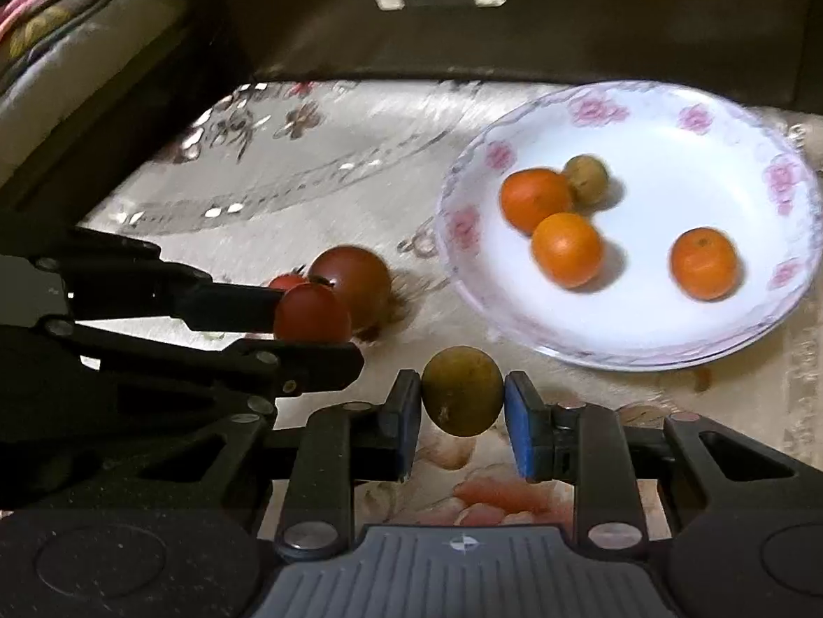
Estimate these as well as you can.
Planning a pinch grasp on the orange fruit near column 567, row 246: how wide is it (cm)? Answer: 3.3
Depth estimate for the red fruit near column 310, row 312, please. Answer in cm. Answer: 17.6
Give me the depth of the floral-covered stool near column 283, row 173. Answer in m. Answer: 0.352
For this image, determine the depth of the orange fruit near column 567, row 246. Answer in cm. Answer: 21.5
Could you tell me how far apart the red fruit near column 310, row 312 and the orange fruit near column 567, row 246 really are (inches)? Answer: 4.2
